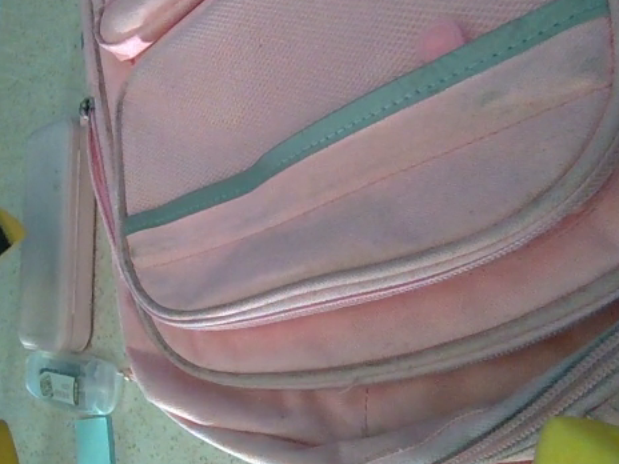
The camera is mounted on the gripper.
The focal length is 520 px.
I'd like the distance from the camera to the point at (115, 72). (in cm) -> 30 centimeters
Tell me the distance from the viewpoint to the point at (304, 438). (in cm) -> 19 centimeters
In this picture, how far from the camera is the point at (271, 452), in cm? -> 19 centimeters
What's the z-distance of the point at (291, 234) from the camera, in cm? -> 20 centimeters
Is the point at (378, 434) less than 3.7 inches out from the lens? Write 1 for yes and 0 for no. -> 0
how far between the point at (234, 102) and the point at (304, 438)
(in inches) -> 5 inches
